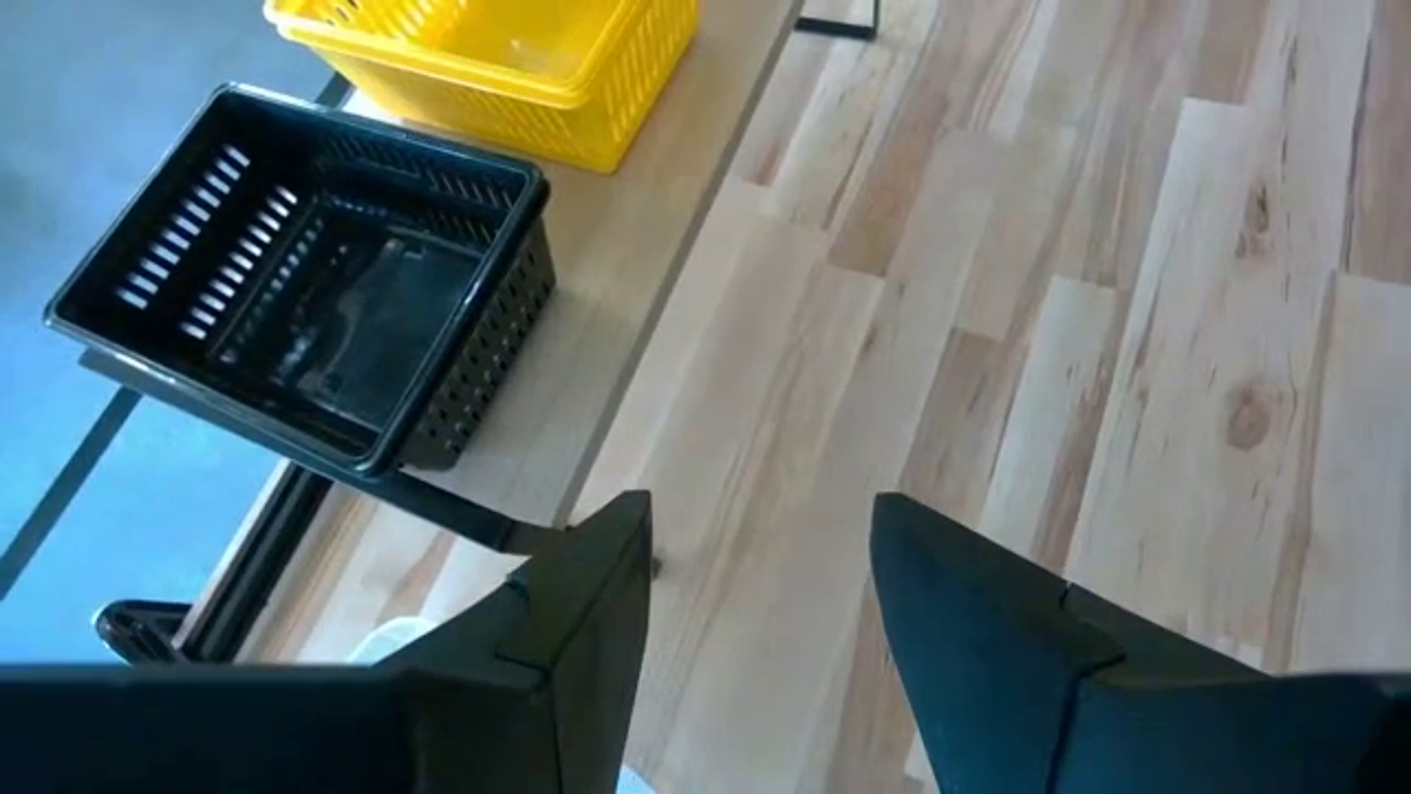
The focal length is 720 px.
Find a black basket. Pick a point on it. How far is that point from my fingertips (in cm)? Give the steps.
Where the fingertips would meet: at (777, 528), depth: about 11.0 cm
Black basket: at (316, 276), depth: about 31.8 cm
Forward = object depth - fingertip depth = 31.8 - 11.0 = 20.8 cm
Right of the fingertips: about -18.7 cm
Down from the fingertips: about -7.6 cm
Distance = sqrt(forward^2 + right^2 + down^2) = sqrt(20.8^2 + (-18.7)^2 + (-7.6)^2) = 29.0 cm
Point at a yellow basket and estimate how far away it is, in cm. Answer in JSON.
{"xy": [472, 67], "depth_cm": 26.7}
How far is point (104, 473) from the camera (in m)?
1.613
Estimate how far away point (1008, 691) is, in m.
0.069
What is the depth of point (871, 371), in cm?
41.2
